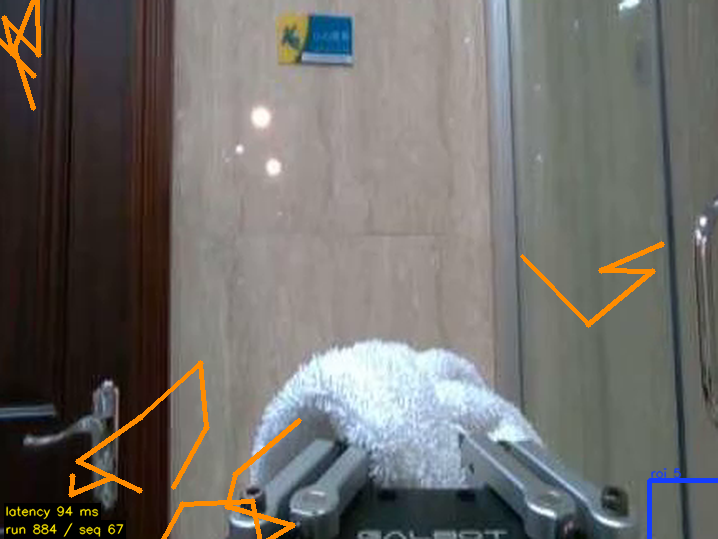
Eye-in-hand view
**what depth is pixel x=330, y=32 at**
88.1 centimeters

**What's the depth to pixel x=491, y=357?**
86.9 centimeters

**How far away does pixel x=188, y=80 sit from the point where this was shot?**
85.3 centimeters

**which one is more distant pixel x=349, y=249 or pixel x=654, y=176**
pixel x=349, y=249

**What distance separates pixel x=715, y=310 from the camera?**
45.4 centimeters

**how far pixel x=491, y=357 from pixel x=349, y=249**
26.6 centimeters

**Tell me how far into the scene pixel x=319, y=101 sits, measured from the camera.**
87.2 centimeters

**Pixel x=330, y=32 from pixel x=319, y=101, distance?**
9.1 centimeters

